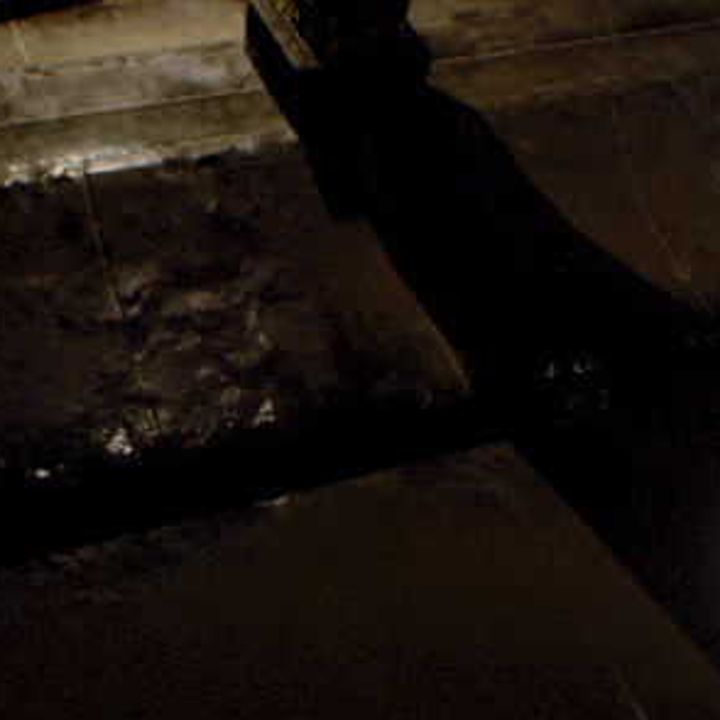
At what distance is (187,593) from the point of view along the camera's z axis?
2.58 m

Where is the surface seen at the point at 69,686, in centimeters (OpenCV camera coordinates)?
(-93, 105, 227)

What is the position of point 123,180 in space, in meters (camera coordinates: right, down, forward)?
(-0.99, -0.72, 3.33)

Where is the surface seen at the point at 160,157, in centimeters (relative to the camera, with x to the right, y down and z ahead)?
(-85, -81, 342)

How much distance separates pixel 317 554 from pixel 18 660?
1111mm

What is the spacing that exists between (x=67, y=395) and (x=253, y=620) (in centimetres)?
112

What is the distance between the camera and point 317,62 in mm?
3619

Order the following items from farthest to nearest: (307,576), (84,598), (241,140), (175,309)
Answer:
1. (241,140)
2. (175,309)
3. (307,576)
4. (84,598)

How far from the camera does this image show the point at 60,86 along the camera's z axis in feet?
12.0

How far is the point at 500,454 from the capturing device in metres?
3.28

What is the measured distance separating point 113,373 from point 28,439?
17.1 inches

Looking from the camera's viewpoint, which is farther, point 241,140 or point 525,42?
point 525,42

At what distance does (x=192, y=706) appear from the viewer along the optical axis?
7.58 feet

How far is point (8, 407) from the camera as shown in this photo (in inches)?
110

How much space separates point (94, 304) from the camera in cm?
313

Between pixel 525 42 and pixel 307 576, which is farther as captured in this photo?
pixel 525 42

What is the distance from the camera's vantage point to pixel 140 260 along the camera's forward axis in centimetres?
326

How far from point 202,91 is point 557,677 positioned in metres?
2.89

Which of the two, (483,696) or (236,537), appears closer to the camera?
(483,696)

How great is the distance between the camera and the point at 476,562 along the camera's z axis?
2.90m

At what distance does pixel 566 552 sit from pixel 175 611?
58.0 inches

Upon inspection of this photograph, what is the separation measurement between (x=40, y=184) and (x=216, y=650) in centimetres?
199

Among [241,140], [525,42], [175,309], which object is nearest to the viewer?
[175,309]
